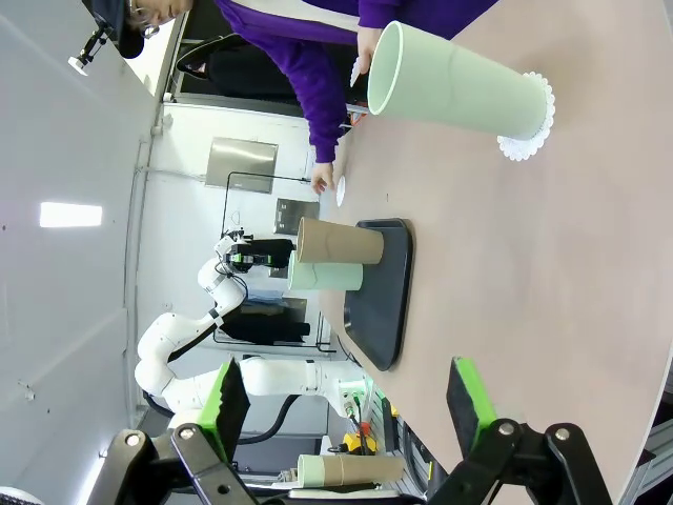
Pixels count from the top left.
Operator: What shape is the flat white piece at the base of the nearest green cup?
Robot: It is round with a scalloped edge.
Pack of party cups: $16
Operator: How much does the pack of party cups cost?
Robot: The pack of party cups costs $16.
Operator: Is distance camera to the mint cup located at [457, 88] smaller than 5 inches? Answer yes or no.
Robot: no
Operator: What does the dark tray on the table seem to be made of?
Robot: The tray seems to be made of plastic.
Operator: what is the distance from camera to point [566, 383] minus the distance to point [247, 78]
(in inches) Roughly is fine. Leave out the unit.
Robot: -78
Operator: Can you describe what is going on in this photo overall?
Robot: A person in a purple top is at a table with tall cups, a dark tray and some flat white pieces. A white robot arm stands in the background, and black gripper jaws with green pads show at the edge of the view. The picture appears to be turned on its side.
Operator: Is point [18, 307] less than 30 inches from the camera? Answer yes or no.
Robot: no
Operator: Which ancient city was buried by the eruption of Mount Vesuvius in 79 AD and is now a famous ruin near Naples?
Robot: Pompeii
